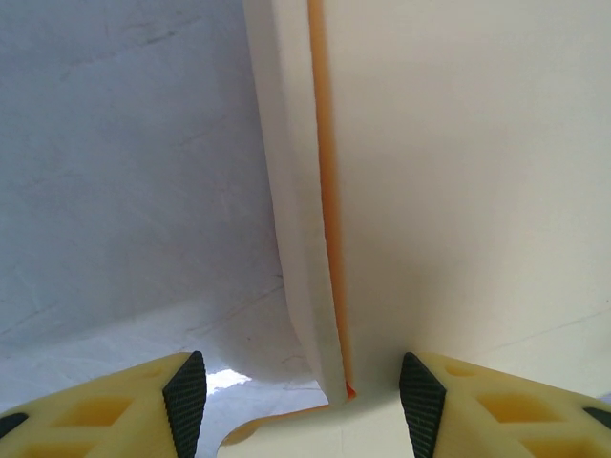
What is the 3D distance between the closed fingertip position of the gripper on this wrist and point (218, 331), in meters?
0.038

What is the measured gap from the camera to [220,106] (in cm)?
10.7

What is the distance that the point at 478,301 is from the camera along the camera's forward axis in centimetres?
10.2

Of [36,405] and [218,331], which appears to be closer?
[36,405]

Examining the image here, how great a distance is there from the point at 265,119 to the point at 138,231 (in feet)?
0.159

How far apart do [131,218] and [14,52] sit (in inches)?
1.92

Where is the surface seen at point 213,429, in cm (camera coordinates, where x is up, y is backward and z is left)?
(-6.7, -12.5, 2.9)

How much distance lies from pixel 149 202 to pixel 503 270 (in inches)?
3.99

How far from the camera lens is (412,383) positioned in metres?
0.085

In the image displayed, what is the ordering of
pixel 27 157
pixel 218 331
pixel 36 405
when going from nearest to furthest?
pixel 36 405
pixel 27 157
pixel 218 331

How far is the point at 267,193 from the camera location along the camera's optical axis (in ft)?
0.380

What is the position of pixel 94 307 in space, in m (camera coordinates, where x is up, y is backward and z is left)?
(-0.023, -0.108, 0.060)

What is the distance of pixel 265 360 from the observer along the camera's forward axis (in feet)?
0.412

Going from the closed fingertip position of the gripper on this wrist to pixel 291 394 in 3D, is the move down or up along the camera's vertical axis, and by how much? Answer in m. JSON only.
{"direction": "down", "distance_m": 0.022}

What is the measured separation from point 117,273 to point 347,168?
0.073 meters

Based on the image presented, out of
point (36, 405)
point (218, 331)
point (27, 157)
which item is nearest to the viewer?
point (36, 405)

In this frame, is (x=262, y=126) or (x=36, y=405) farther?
(x=262, y=126)

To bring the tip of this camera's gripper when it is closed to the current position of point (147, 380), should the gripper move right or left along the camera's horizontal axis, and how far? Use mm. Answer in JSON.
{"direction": "left", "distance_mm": 31}

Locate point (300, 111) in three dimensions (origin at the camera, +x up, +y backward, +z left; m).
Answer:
(0.024, -0.076, 0.000)

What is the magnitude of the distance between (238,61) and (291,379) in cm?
10.3

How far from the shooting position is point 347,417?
3.97 inches

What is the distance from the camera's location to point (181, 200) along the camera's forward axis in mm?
109

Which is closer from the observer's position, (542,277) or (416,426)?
(416,426)

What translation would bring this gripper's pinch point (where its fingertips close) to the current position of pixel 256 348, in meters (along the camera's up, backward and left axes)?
(-0.004, -0.031, 0.015)

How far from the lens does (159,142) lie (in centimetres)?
10.5

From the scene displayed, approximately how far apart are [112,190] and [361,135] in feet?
0.229

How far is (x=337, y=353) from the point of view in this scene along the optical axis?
9.3cm
